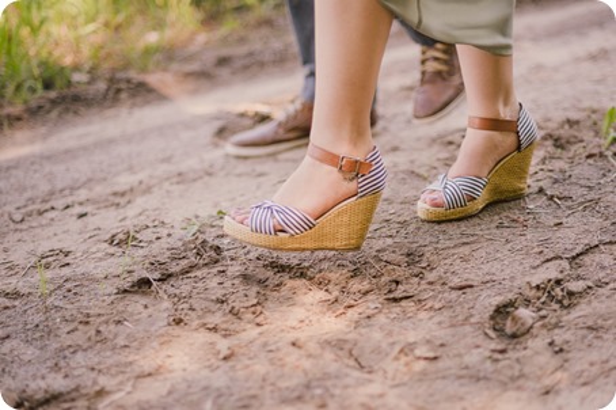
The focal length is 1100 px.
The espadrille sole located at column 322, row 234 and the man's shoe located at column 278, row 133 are 633 millimeters apart.
